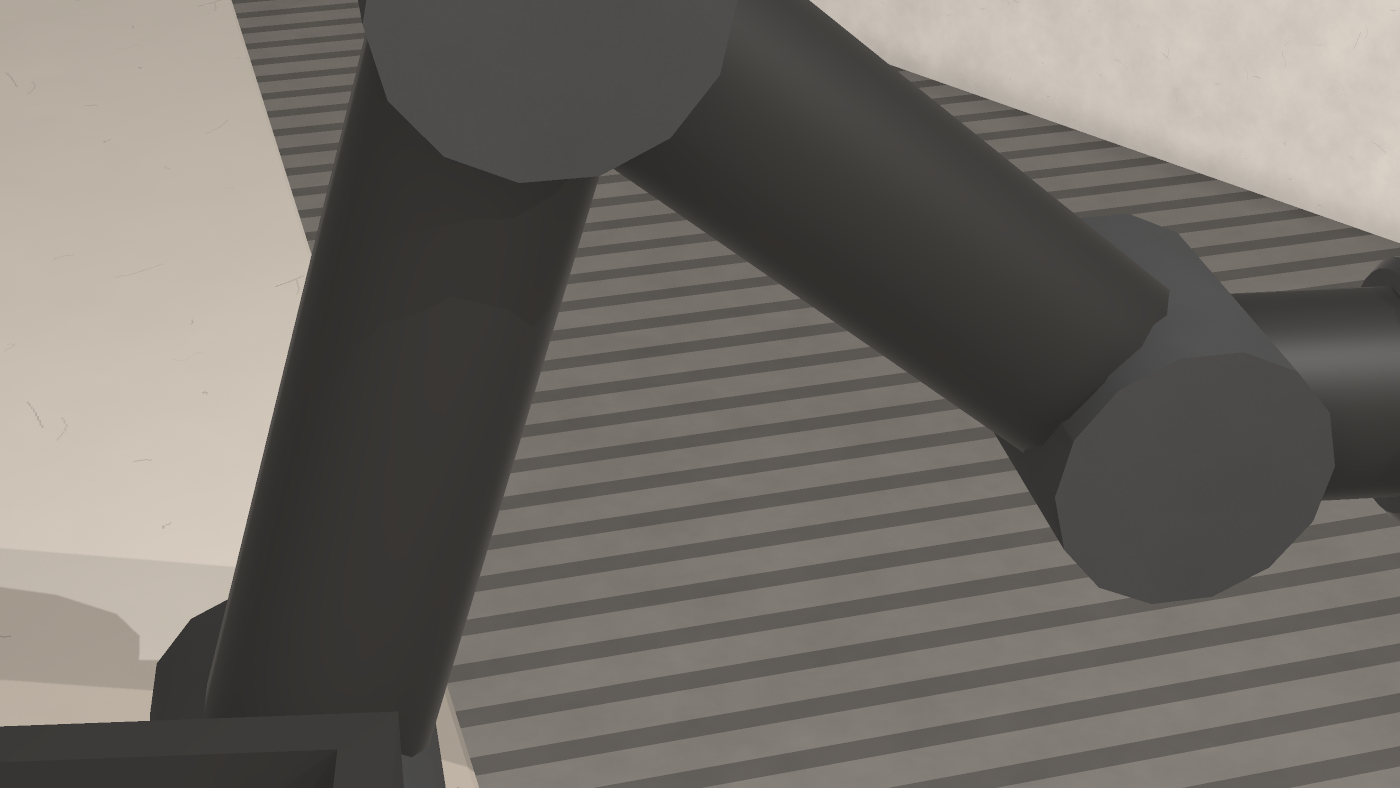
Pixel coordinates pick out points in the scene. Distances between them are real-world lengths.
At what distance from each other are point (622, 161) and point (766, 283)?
75.14 inches

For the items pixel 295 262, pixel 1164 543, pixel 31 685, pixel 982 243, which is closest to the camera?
pixel 982 243

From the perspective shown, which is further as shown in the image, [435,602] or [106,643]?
[106,643]

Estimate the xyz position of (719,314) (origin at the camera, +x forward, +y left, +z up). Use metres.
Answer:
(2.331, -0.020, 0.081)

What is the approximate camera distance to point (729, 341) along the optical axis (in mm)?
2281

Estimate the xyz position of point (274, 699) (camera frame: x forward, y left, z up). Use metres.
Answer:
(0.559, 0.104, -0.075)

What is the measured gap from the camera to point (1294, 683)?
1.797m

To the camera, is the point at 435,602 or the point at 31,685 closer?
the point at 435,602

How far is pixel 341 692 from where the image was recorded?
555 mm

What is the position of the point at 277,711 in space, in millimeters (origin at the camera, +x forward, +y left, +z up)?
(559, 103, -78)

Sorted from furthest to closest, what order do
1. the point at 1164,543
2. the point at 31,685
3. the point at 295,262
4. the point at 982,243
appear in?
the point at 295,262, the point at 31,685, the point at 1164,543, the point at 982,243

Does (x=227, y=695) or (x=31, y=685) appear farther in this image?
(x=31, y=685)

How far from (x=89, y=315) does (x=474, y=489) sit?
1.778ft

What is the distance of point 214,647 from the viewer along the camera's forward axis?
0.604 m

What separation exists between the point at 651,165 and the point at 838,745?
125.6 cm

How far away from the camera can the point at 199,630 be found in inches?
24.16

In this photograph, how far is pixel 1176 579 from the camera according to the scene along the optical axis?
0.612 meters

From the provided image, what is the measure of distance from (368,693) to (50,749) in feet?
0.284

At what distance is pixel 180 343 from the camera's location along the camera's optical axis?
1009mm

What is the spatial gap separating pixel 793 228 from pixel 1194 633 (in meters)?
1.396

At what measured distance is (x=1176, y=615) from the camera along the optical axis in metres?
1.876

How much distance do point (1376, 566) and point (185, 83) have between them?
1.136 meters

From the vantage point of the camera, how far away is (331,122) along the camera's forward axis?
2.755 m
